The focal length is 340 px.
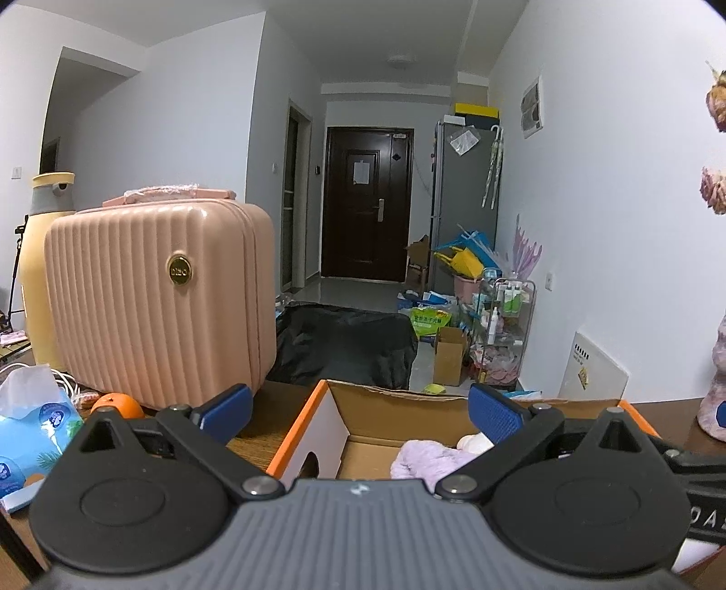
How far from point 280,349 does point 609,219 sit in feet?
4.277

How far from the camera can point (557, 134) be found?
1387 mm

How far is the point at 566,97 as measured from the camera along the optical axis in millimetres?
1221

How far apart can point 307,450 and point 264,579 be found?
0.751 feet

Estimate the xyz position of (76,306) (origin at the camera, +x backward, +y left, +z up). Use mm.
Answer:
(-301, 342, -4)

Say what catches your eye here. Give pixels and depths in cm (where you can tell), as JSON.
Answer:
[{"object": "open cardboard box", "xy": [395, 411], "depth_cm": 32.3}, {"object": "pink ribbed suitcase", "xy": [159, 300], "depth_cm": 28.5}, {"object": "black bag", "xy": [345, 341], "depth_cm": 115.1}, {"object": "tissue pack", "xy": [32, 431]}]

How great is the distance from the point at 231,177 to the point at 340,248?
245.3 cm

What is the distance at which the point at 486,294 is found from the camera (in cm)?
198.8

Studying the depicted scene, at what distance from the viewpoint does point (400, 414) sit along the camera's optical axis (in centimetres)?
32.3

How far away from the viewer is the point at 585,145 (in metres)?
1.122

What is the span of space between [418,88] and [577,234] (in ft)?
11.514

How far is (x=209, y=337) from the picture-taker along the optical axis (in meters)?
0.290

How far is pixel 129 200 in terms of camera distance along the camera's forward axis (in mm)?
345

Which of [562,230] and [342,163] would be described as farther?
[342,163]

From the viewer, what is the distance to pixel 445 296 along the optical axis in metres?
2.708

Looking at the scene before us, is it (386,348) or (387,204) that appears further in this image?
(387,204)

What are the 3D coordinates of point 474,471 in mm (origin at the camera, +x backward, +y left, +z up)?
(-64, -24, -36)

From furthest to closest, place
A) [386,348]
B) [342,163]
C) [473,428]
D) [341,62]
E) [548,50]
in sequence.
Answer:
[342,163] → [341,62] → [548,50] → [386,348] → [473,428]
